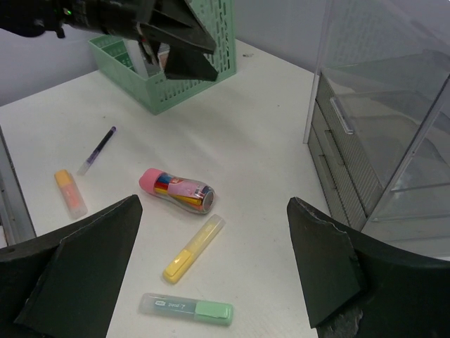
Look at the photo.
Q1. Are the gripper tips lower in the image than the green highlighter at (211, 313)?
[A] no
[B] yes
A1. [A] no

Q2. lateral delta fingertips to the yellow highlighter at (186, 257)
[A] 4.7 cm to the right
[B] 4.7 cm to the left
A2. [B] 4.7 cm to the left

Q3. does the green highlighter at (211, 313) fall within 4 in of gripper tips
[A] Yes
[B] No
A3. [B] No

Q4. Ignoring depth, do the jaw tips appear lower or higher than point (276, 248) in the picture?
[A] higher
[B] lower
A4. [A] higher

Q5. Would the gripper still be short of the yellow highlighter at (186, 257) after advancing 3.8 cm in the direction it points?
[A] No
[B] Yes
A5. [B] Yes

